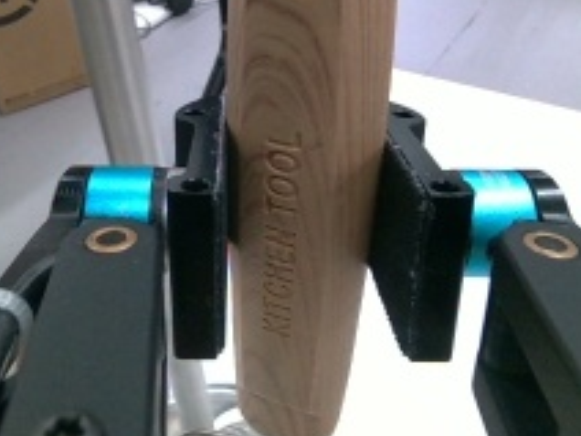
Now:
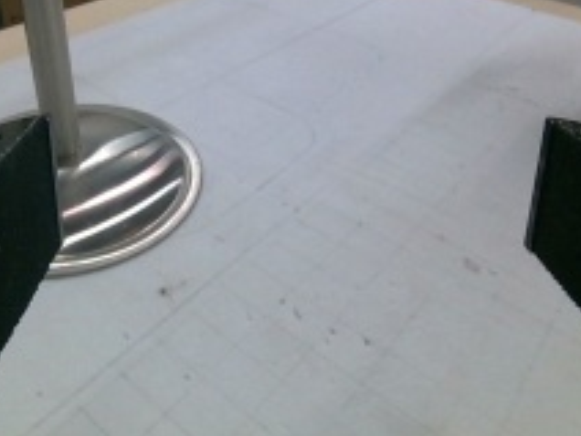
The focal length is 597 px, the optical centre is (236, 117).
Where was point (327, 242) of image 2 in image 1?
out of view
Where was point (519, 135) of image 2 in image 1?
out of view
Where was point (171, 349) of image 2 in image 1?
out of view
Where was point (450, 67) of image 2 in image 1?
hidden
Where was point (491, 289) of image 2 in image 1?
out of view
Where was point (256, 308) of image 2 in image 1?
out of view
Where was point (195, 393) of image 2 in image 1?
out of view
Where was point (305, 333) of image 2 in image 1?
out of view
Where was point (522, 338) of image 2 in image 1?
out of view
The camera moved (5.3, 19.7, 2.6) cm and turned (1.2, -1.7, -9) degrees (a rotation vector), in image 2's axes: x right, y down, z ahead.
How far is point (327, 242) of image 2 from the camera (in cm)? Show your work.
In image 1: out of view, so can't triangulate
Estimated depth ≈ 29.5 cm
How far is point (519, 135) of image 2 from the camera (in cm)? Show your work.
In image 1: out of view, so can't triangulate
Estimated depth ≈ 38.8 cm
